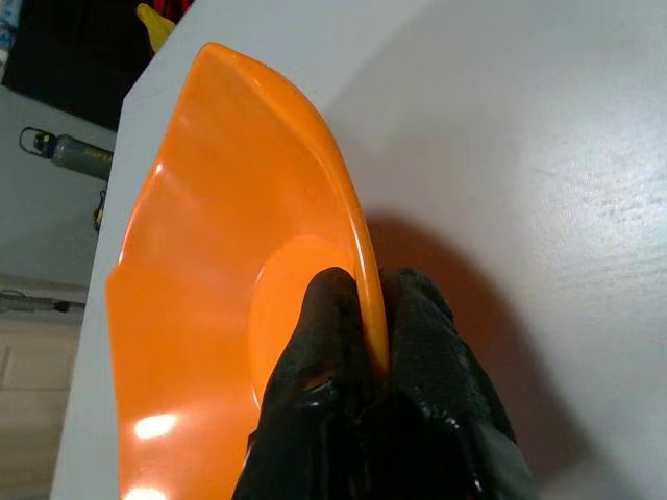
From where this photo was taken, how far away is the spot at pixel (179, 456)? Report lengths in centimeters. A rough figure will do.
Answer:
19 cm.
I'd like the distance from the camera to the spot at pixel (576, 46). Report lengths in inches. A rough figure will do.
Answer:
5 in.
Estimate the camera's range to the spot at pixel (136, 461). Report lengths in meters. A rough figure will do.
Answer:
0.19 m.
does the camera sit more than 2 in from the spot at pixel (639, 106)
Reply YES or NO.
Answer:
YES.
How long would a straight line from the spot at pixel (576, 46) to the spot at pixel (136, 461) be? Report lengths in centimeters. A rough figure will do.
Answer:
24 cm.
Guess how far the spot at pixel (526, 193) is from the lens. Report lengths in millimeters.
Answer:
123 mm.
